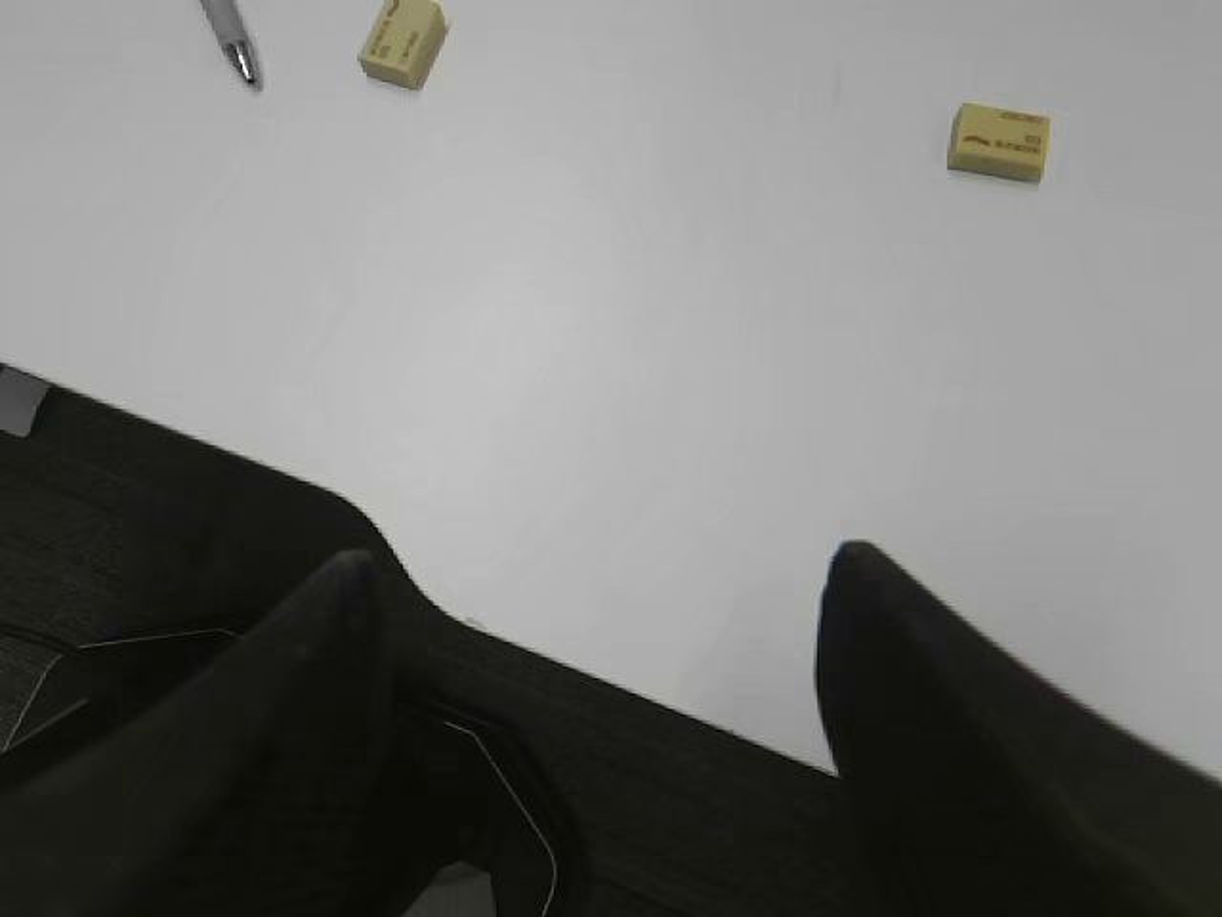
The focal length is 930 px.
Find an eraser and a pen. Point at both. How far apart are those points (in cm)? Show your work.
Eraser: pixel (995, 142), depth ≈ 33.8 cm
Pen: pixel (226, 33), depth ≈ 36.0 cm
Offset across the image ≈ 28.8 cm
Depth offset = 36.0 − 33.8 = 2.2 cm
Total distance = √(offset across the image² + depth offset²) = √(28.8² + 2.2²) = 28.9 cm
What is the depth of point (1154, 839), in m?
0.062
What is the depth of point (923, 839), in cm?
9.0
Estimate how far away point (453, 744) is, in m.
0.881
